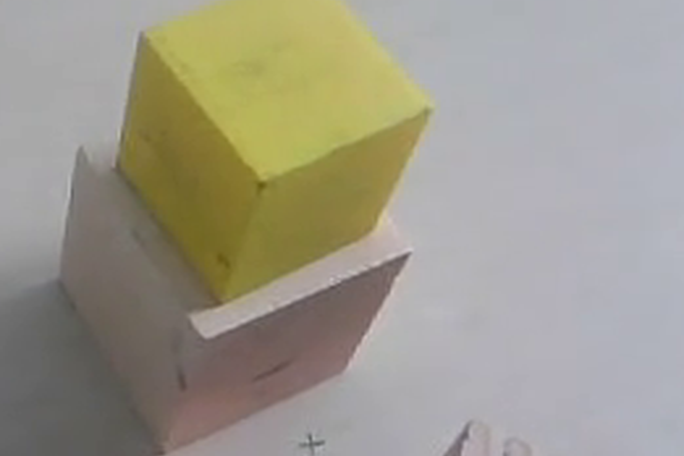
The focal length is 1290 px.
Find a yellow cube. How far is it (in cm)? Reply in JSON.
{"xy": [271, 127], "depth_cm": 34.3}
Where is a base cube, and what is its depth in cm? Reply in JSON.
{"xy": [200, 362], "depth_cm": 39.1}
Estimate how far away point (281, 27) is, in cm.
36.2
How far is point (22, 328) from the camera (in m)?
0.463
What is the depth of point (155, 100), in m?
0.365
